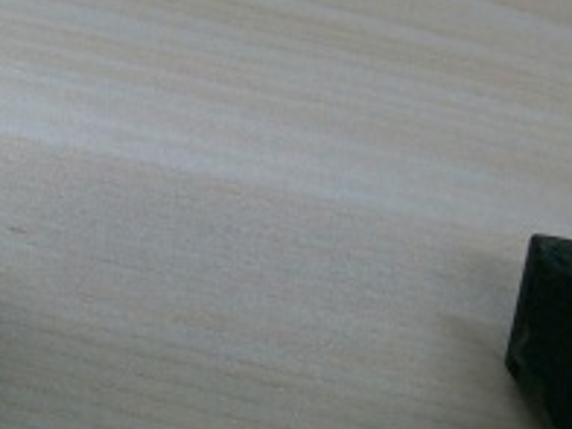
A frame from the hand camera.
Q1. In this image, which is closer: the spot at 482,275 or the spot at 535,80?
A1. the spot at 482,275

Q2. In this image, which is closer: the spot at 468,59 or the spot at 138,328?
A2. the spot at 138,328

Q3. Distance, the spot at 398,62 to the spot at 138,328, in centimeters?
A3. around 7.5cm

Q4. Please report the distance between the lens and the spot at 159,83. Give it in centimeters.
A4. around 12.3cm

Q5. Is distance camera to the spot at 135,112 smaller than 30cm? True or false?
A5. true

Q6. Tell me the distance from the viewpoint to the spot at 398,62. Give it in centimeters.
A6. around 13.4cm

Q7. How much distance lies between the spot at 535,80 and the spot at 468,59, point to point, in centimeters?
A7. around 1.3cm

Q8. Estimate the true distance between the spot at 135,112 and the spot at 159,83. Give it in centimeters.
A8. around 0.8cm

